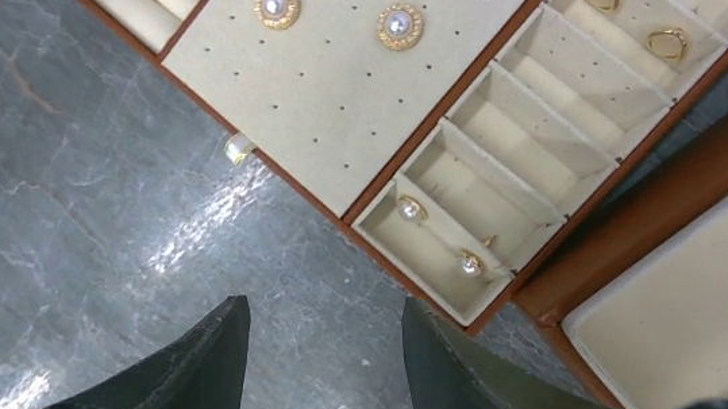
Is the round gold stud @ (277,2) to your left, gripper-wise? Answer in JSON.
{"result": true}

Robot, how far forward along the gripper's pointing direction is the round gold stud @ (277,2) from your fingertips in cm? Answer in JSON.
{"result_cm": 10.0}

